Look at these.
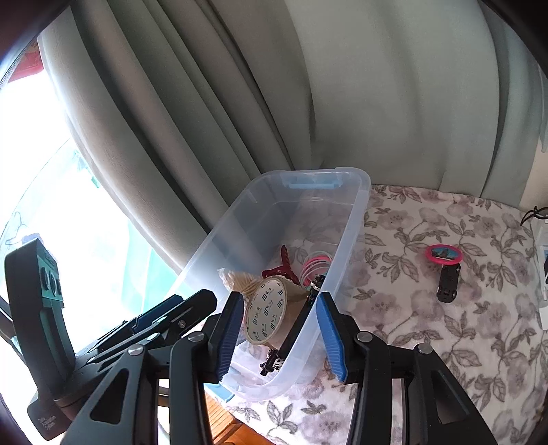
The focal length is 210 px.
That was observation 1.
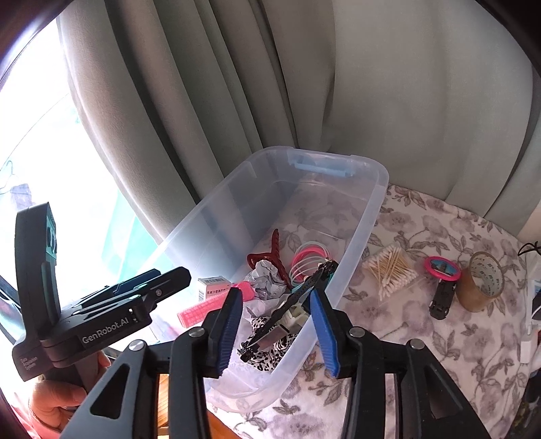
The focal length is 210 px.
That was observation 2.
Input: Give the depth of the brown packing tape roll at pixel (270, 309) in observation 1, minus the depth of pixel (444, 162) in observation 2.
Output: -4.0 cm
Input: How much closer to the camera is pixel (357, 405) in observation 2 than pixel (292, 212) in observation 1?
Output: 34.9 cm
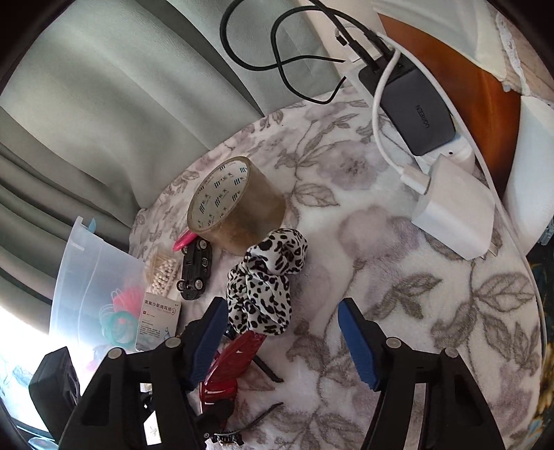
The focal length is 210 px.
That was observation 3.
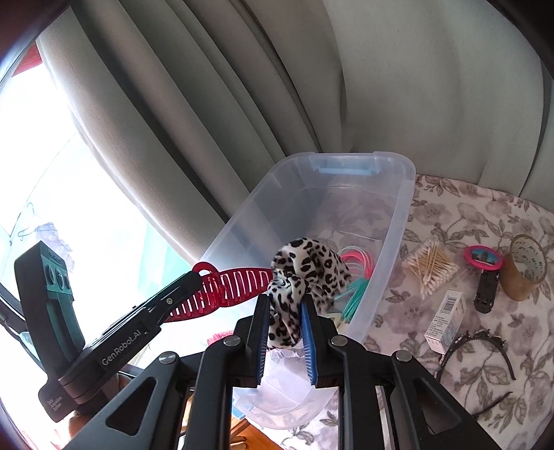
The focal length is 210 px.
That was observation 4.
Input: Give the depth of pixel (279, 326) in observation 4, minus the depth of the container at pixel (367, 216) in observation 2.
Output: -6.4 cm
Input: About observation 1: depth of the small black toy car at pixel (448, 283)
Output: Approx. 23.2 cm
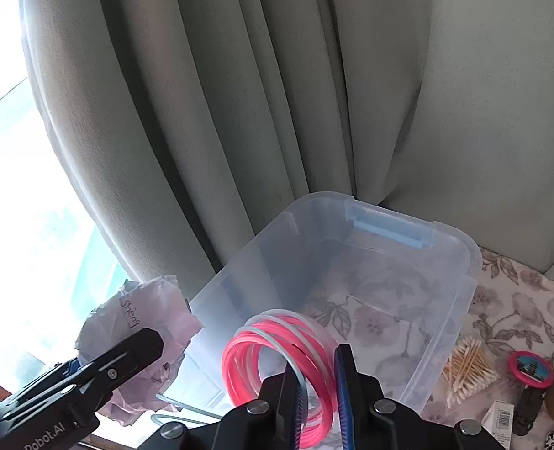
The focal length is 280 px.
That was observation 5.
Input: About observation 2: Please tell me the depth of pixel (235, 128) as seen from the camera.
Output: Approx. 32.1 cm
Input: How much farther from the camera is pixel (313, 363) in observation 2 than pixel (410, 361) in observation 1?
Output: 17.9 cm
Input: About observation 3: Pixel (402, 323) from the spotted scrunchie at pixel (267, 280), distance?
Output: Approx. 8.7 cm
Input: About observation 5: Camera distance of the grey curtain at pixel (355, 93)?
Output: Approx. 34.9 cm
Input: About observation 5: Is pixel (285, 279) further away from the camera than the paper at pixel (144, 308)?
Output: Yes
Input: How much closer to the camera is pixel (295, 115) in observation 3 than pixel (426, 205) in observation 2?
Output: 8.4 cm
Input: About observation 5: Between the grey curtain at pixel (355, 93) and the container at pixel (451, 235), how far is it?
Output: Approx. 24.0 cm
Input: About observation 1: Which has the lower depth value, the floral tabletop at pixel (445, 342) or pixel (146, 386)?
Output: Pixel (146, 386)
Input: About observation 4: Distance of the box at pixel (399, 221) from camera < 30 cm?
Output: Yes
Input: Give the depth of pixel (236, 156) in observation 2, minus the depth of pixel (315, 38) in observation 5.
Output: 5.5 cm
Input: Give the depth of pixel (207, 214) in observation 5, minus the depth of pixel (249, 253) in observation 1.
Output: -10.3 cm
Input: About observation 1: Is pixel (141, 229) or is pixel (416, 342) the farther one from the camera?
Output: Pixel (141, 229)
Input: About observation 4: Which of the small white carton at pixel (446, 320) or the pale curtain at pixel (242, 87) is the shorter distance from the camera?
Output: The small white carton
